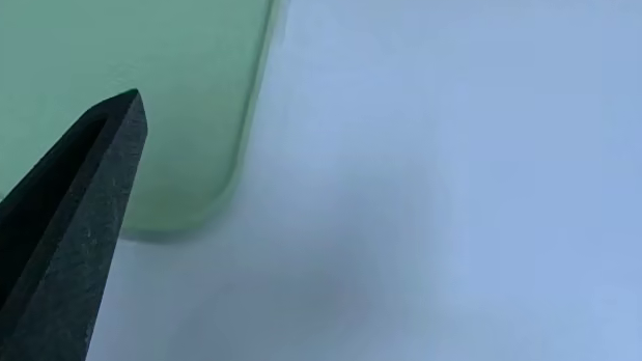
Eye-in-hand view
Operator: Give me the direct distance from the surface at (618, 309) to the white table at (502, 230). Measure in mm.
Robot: about 59 millimeters
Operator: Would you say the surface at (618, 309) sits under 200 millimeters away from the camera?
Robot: no
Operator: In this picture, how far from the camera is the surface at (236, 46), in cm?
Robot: about 33.0 centimeters
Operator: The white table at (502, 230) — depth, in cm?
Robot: about 30.0 centimeters
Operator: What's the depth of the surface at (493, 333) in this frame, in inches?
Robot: about 11.3 inches
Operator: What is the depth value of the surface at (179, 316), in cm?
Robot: about 29.1 centimeters
